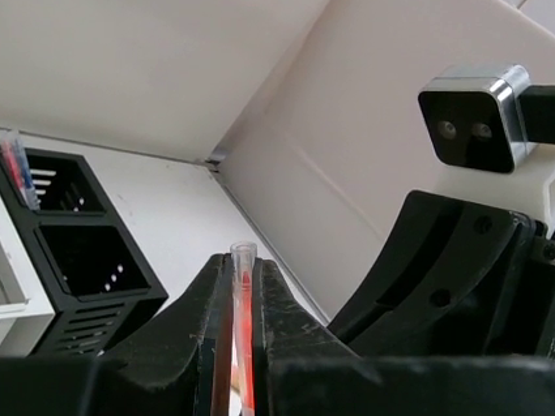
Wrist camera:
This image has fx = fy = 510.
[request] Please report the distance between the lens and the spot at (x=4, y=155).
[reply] 44.1 cm
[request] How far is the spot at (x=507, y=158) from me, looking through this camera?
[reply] 20.8 cm
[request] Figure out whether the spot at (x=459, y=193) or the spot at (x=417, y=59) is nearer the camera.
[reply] The spot at (x=459, y=193)
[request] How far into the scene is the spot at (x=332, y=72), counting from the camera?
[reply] 93.9 cm
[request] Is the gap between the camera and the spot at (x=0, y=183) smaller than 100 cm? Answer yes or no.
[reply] Yes
